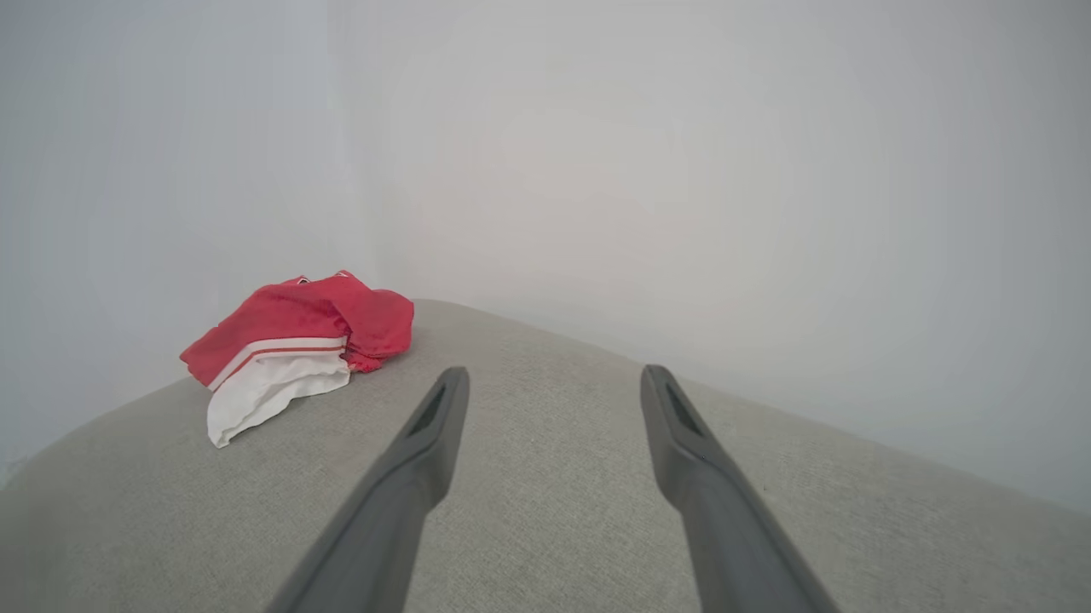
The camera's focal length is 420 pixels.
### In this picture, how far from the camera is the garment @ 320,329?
Roughly 41.6cm

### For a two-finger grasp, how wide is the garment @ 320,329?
Roughly 11.4cm

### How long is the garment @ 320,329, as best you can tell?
Roughly 20.4cm

